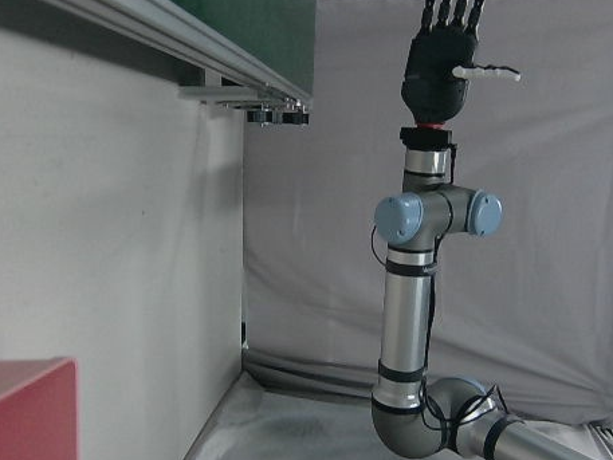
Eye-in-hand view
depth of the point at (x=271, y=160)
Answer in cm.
152.4 centimetres
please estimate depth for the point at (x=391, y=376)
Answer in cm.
103.4 centimetres
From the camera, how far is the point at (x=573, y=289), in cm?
143.3 centimetres
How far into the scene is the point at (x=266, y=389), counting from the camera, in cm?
156.5 centimetres
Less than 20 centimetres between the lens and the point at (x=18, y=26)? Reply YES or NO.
NO
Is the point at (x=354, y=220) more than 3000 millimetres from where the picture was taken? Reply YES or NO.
NO
